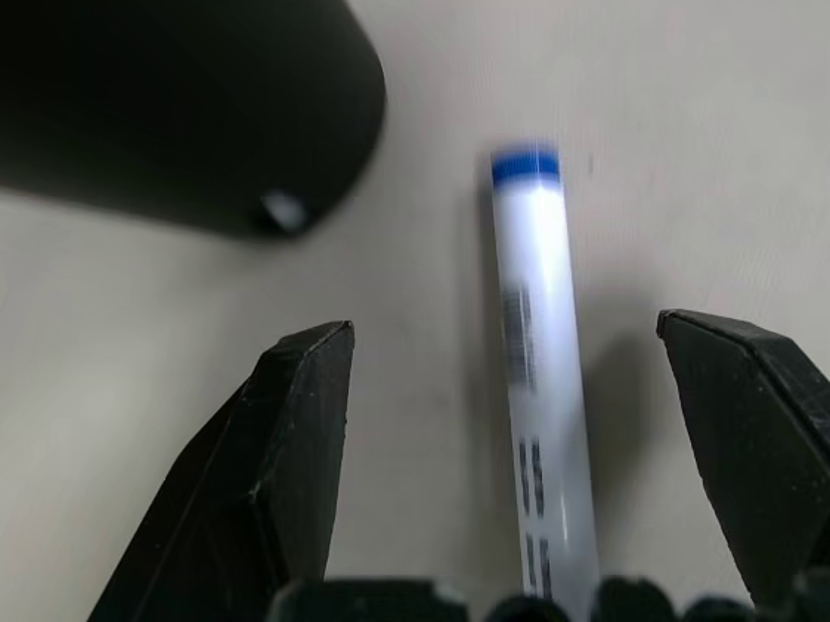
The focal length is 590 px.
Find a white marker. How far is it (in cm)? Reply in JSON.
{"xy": [539, 319], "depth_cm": 10.5}
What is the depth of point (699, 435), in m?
0.089
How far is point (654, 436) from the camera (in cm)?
10.9
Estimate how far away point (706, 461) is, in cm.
8.6
